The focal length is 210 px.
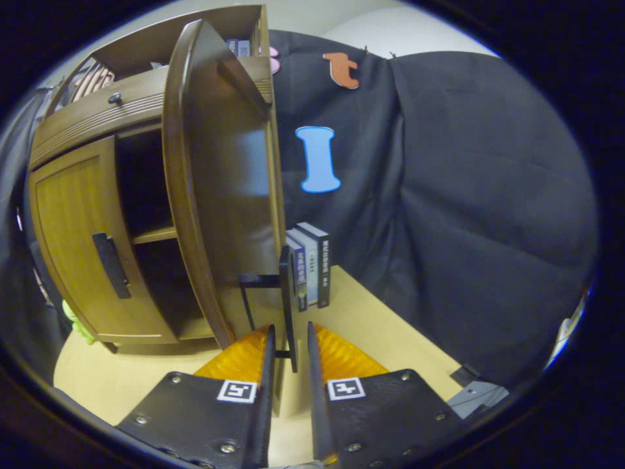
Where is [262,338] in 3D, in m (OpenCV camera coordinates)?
(-0.029, 0.073, 0.112)

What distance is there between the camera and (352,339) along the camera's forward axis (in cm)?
43.4

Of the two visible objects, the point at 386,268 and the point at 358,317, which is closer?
the point at 358,317

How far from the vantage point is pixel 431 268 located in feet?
2.46

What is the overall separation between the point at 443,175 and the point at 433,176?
4.6 cm

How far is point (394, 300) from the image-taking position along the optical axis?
956 mm

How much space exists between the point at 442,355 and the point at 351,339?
24.4cm

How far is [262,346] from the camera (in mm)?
101

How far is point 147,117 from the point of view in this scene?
7.57 inches

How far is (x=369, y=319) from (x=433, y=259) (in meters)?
0.44

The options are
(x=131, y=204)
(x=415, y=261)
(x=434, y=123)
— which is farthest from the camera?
(x=415, y=261)

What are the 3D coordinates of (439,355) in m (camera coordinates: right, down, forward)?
(0.317, 0.318, 0.349)

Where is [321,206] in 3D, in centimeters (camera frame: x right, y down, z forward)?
(3.6, -11.8, 75.7)

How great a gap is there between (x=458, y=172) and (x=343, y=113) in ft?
1.67

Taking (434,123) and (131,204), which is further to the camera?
(434,123)

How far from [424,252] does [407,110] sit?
72.5 centimetres

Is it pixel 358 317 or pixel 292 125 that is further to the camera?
pixel 292 125

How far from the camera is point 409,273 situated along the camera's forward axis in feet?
2.90

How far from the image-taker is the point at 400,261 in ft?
3.04

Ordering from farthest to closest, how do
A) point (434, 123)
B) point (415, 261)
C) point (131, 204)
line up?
point (415, 261)
point (434, 123)
point (131, 204)

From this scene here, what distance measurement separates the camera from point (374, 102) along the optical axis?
0.73 metres

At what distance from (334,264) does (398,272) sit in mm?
345

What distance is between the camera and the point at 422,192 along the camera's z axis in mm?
760
